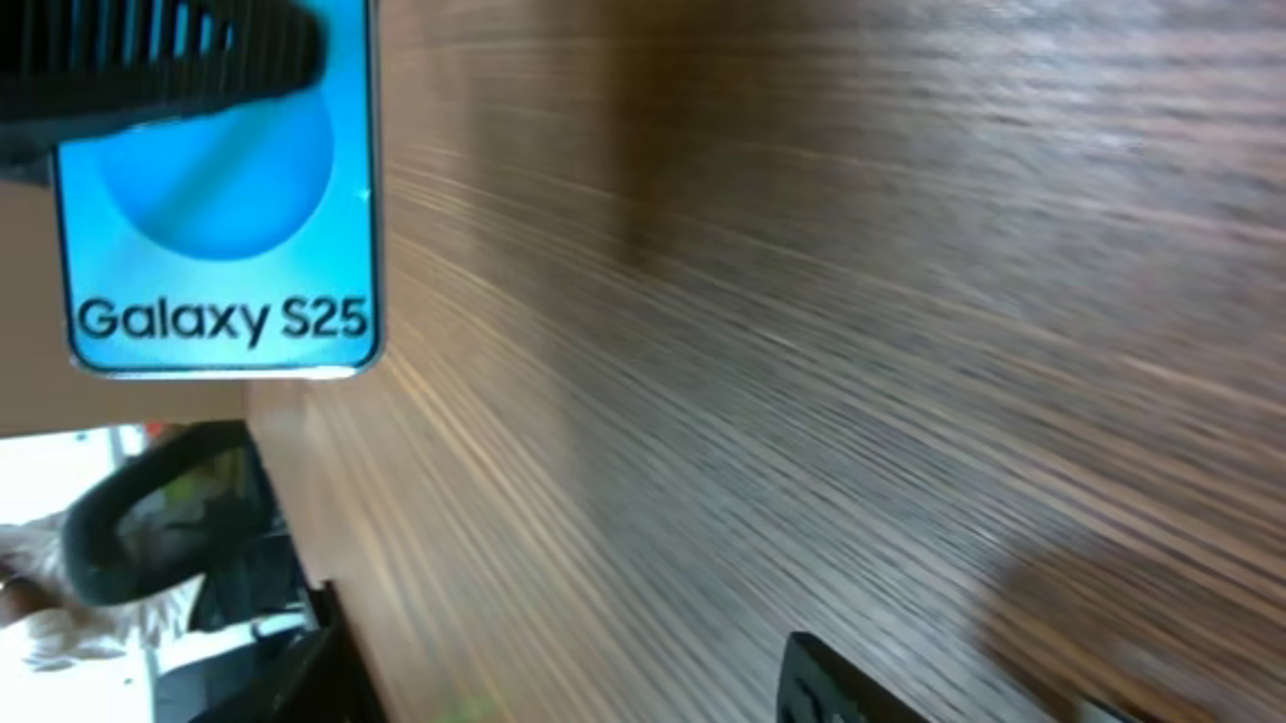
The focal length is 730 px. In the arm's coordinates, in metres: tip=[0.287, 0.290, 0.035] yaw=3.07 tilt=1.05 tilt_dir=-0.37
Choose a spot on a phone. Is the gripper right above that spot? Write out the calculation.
Phone: at (222, 215)
Spot straight below the gripper: (810, 587)
Offset right in the image ≈ -0.096 m
Offset up in the image ≈ 0.063 m
Image right, in the arm's axes = (cos(yaw), sin(yaw)) = (cos(3.07), sin(3.07)) = (-0.997, 0.072)
Image up, in the arm's axes = (-sin(yaw), cos(yaw)) = (-0.072, -0.997)
Move = offset right × image right + offset up × image up = -0.096 × (-0.997, 0.072) + 0.063 × (-0.072, -0.997) = (0.091, -0.070) m
New position = tip + move = (0.287, 0.290) + (0.091, -0.070) = (0.378, 0.220) m
Distance to move = √(0.091² + (-0.070)²) = 0.115 m
Lined up (within 0.02 m)? 0.115 ≥ 0.02, so no
